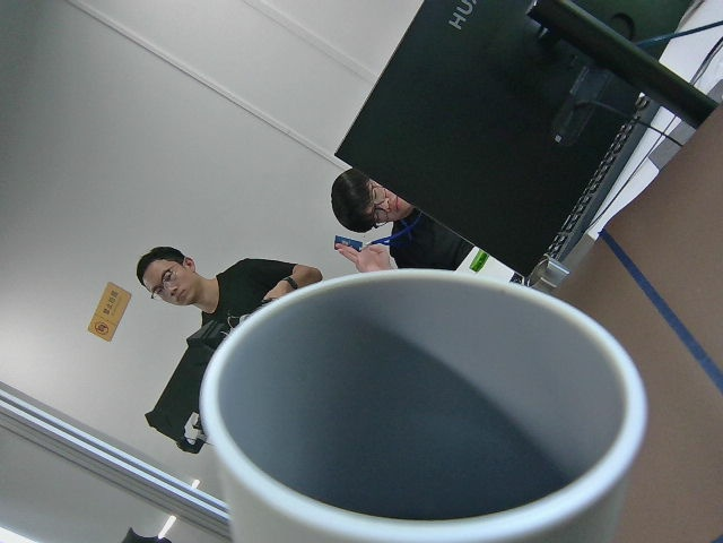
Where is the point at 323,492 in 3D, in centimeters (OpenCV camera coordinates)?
(-1.1, 6.1, 14.2)

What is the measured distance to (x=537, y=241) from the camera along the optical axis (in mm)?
722

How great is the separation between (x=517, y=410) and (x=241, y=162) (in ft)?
8.879

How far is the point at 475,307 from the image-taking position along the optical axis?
0.138 metres

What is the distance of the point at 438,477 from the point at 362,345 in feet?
0.156

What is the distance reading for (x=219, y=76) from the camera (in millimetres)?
2563

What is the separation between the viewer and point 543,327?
125 mm

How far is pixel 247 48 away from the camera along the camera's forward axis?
250.9cm

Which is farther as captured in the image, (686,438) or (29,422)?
(29,422)

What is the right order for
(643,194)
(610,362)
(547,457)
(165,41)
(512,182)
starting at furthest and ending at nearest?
(165,41), (512,182), (643,194), (547,457), (610,362)

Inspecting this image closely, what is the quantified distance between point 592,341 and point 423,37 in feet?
2.095

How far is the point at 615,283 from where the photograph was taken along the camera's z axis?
1.937ft

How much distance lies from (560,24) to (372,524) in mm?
680

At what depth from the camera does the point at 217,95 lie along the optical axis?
2596 mm

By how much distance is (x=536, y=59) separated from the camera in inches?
27.05

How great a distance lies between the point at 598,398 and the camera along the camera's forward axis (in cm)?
10.8

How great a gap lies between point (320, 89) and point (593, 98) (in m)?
2.022

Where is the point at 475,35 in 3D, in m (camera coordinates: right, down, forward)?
(0.145, -0.302, 0.675)

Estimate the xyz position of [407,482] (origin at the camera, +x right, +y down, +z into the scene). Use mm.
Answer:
(13, 62, 153)

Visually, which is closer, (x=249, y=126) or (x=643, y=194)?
(x=643, y=194)

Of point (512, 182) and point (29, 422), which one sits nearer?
point (512, 182)

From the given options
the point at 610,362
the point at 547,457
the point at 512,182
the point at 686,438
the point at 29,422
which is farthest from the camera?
the point at 29,422

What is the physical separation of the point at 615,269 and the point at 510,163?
196 millimetres
